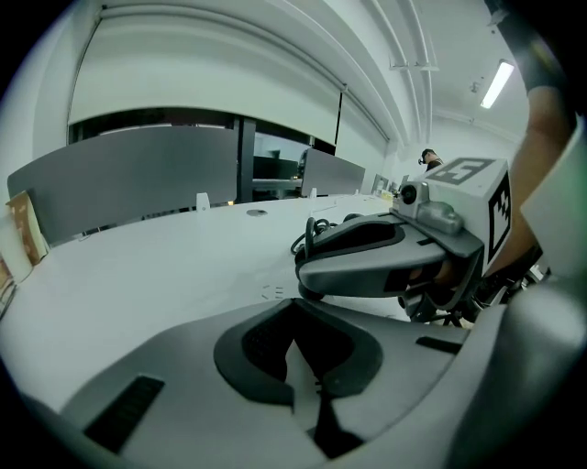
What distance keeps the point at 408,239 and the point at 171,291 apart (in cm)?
25.8

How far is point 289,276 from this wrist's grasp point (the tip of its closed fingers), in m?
0.098

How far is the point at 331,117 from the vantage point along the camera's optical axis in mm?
946

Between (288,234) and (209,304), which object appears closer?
(209,304)

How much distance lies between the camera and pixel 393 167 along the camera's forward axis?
2070 millimetres

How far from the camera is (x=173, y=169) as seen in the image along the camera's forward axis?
29.3 cm

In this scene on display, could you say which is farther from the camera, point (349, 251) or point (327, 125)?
point (327, 125)

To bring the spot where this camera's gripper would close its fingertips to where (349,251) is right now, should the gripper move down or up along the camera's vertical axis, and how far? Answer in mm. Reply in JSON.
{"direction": "up", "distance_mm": 42}

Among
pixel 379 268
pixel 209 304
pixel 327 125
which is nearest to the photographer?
pixel 379 268

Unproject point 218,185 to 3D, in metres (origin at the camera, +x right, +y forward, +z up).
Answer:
(-0.235, 0.403, 0.157)

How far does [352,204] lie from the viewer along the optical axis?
2.491 ft

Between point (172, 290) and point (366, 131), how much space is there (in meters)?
2.132

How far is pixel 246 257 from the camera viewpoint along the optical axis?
0.761ft

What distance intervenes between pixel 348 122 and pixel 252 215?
1449 millimetres

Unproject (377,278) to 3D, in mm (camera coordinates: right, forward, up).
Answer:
(50, 71, -26)

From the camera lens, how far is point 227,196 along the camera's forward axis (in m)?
0.439

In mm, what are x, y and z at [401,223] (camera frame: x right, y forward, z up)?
(96, 102, 9)

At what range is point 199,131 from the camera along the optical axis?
29.3cm

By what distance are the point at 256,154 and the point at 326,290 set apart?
3.097 feet

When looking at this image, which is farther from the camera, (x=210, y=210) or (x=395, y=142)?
(x=395, y=142)

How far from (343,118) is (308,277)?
1.548 metres

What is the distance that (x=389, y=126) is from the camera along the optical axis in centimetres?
147.1

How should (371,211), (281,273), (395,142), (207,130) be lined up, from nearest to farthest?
(281,273) → (207,130) → (371,211) → (395,142)

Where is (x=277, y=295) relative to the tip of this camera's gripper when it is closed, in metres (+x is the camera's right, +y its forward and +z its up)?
(-0.027, 0.061, -0.027)

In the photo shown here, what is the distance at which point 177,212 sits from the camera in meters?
0.360

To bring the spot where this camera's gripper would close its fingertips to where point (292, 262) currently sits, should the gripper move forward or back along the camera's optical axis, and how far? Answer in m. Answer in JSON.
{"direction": "forward", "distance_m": 0.128}

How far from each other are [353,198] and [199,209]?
3.261 feet
